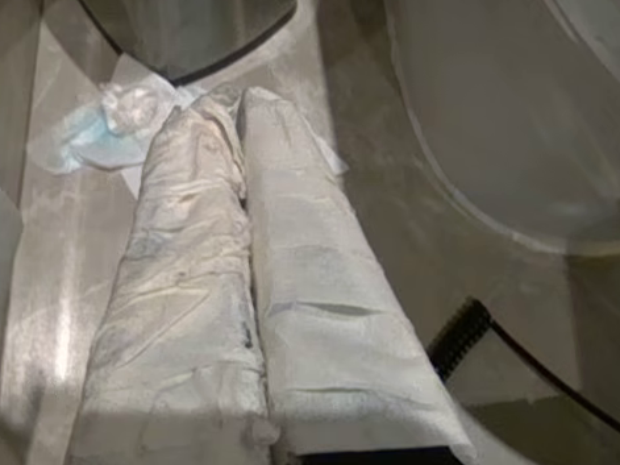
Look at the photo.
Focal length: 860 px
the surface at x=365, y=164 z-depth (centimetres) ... 78.6
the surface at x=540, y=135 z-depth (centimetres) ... 64.8
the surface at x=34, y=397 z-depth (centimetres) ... 68.3
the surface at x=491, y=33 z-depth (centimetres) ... 63.4
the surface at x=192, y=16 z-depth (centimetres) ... 69.0
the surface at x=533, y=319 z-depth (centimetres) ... 75.9
